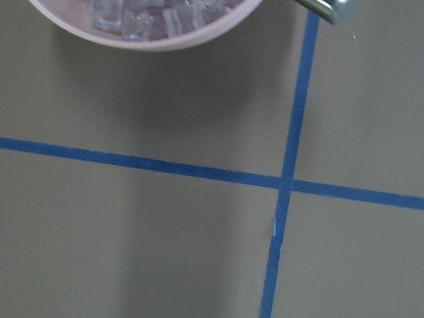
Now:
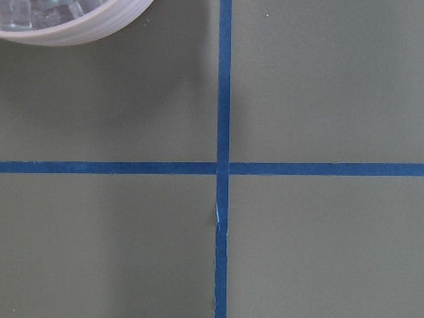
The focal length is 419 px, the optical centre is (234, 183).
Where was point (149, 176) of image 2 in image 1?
[212, 181]
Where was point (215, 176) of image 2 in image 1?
[277, 190]
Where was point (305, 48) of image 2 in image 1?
[386, 76]
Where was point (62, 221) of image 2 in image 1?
[122, 213]
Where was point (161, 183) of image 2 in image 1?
[223, 190]
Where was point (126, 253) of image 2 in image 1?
[181, 252]
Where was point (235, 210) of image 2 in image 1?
[292, 226]
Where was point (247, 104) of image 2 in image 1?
[319, 125]
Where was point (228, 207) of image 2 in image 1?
[286, 222]
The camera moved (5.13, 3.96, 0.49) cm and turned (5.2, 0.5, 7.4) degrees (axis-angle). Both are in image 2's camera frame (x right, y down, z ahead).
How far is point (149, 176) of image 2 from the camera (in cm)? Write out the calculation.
In image 1: (212, 181)
Lens distortion: small
Corrected for the turn = (212, 181) rotated by (-5.2, -0.5, -7.4) degrees = (211, 222)
Shift in x = 211 − 149 = 62 px
Pixels from centre = 211 − 234 = -23 px
Depth = (focal length × move right − pixels from centre × move ahead) ÷ shift = (419 × 5.13 − (-23) × 0.49) ÷ 62 = (2149.47 − (-11.27)) ÷ 62 = 2160.74 ÷ 62 = 34.9 cm
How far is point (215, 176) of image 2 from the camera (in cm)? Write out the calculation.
In image 1: (277, 190)
Lens distortion: small
Corrected for the turn = (277, 190) rotated by (-5.2, -0.5, -7.4) degrees = (277, 223)
Shift in x = 277 − 215 = 62 px
Pixels from centre = 277 − 234 = 43 px
Depth = (focal length × move right − pixels from centre × move ahead) ÷ shift = (419 × 5.13 − 43 × 0.49) ÷ 62 = (2149.47 − 21.07) ÷ 62 = 2128.4 ÷ 62 = 34.3 cm
